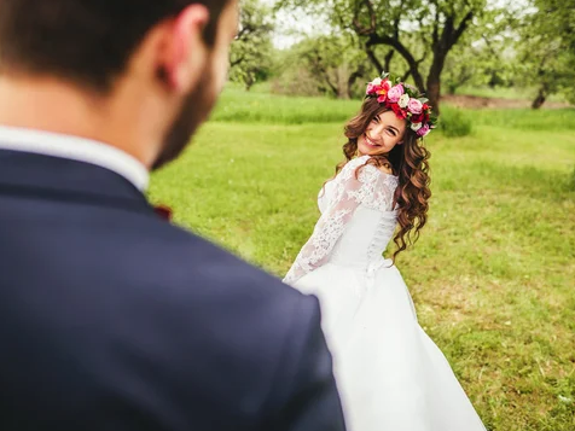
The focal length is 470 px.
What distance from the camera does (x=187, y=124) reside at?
0.82 metres

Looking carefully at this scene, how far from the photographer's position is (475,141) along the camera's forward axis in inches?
586

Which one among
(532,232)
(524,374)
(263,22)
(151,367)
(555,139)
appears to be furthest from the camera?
(263,22)

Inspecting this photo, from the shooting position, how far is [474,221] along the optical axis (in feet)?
26.6

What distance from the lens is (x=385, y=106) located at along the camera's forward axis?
3.44 meters

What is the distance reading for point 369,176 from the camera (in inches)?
127

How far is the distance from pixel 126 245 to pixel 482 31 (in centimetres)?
1618

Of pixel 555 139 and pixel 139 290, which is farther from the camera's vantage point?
pixel 555 139

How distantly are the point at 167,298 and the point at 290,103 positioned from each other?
893 inches

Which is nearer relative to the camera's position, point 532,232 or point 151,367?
point 151,367

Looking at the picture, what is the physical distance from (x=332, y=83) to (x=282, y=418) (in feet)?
125

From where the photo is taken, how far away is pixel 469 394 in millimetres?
4092

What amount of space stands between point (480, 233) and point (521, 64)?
10.7 meters

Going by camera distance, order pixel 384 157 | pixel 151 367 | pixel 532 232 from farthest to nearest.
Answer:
pixel 532 232 → pixel 384 157 → pixel 151 367

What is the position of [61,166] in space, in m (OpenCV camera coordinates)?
(-0.33, -0.07, 0.66)

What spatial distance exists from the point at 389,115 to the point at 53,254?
10.1 feet

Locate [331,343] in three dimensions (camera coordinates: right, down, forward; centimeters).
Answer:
(26, 77, 289)

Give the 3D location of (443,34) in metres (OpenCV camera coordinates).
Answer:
(4.89, -5.68, 15.02)

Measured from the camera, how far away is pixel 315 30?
17.1m

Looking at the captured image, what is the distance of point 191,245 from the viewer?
2.36 ft

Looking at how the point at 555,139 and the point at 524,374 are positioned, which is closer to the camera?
the point at 524,374

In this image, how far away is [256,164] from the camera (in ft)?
37.0

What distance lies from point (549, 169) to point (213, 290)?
42.2ft
